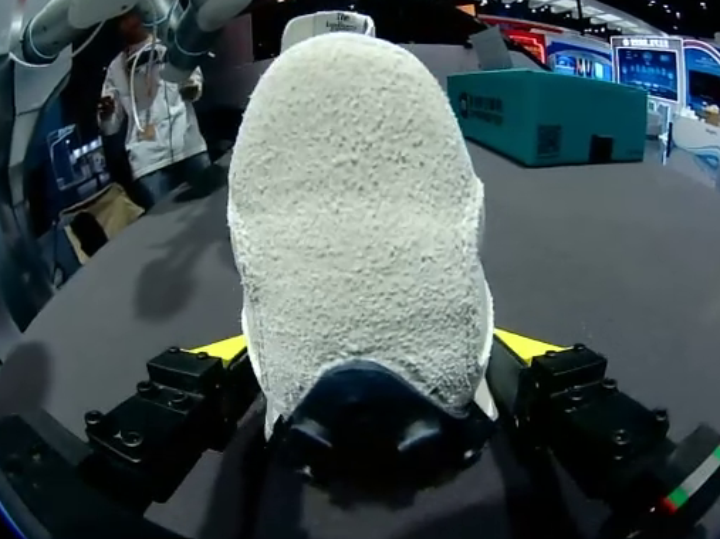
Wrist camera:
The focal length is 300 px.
**I need to know: is the surface at (291, 6) over 1000 mm from the camera? Return a boolean.**
True

**I need to know: is the surface at (273, 112) over 100 mm from the camera? Return a boolean.**
False

**I need to know: is the surface at (253, 173) over 40 mm from the camera? Return a boolean.**
True

**I need to know: is the surface at (513, 118) over 690 mm from the camera? Return a boolean.**
False

**I need to know: is the surface at (415, 163) over 30 mm from the camera? Return a boolean.**
True

**I need to know: is the surface at (266, 48) over 4000 mm from the camera? Return a boolean.**
False

**Length of the straight line joining the surface at (415, 163) and the surface at (291, 6)? (in mm) No need to be exact.**
2818 mm.

